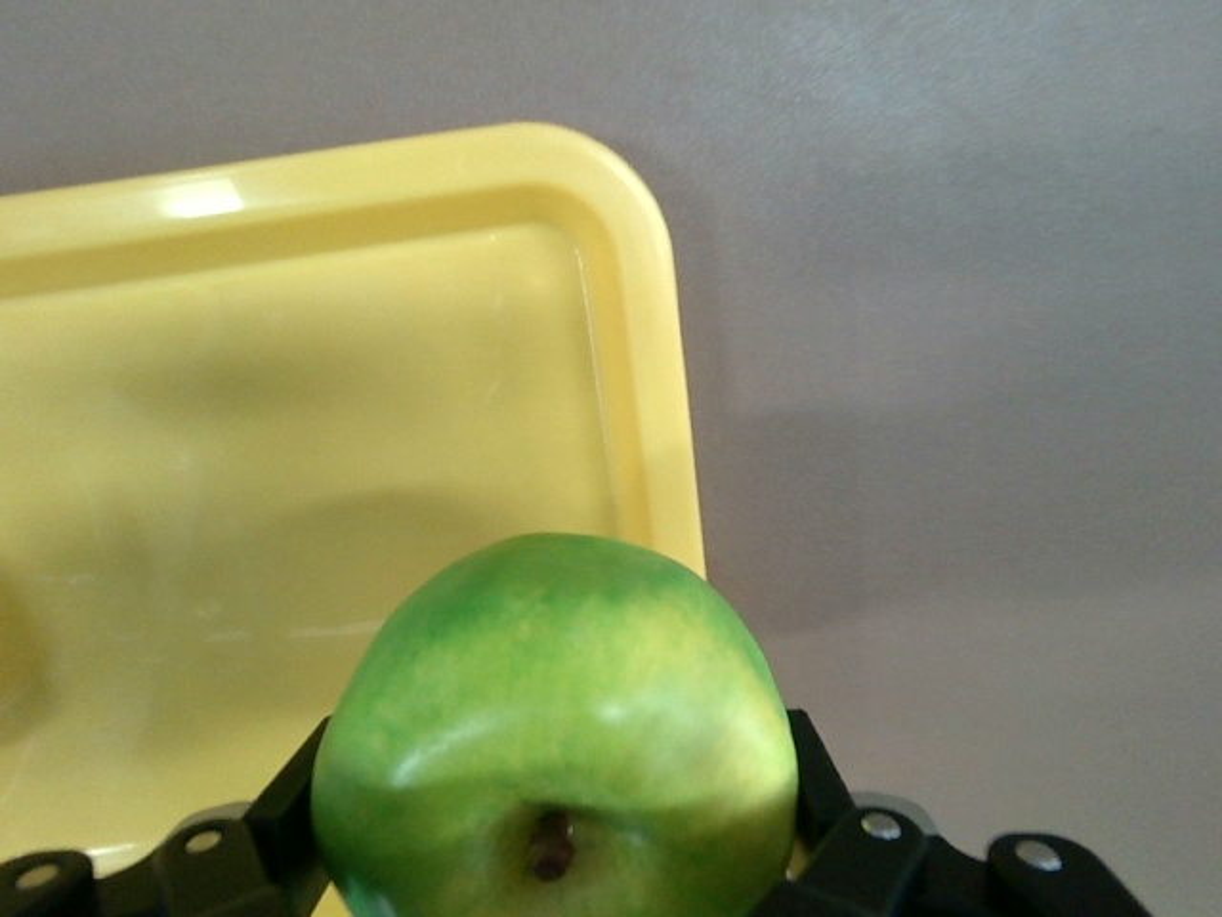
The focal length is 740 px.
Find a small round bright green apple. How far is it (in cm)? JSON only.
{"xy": [554, 757], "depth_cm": 10.4}
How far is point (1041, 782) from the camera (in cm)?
28.8
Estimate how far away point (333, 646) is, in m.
0.250
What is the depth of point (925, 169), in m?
0.215
